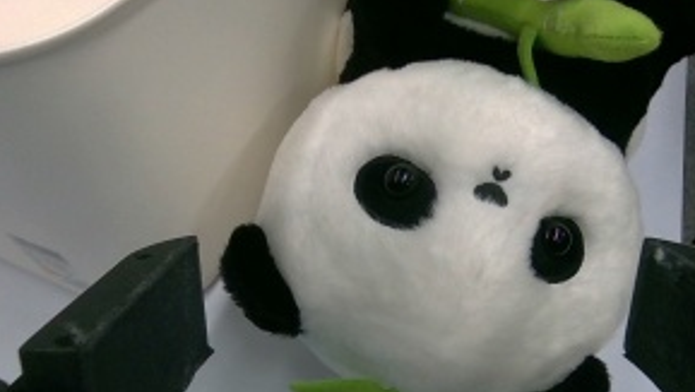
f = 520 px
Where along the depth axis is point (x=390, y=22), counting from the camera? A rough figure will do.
About 20 cm.
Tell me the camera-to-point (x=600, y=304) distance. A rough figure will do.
About 15 cm.
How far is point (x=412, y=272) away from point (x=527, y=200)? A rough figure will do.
About 4 cm.
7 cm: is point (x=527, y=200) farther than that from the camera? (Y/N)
Y.
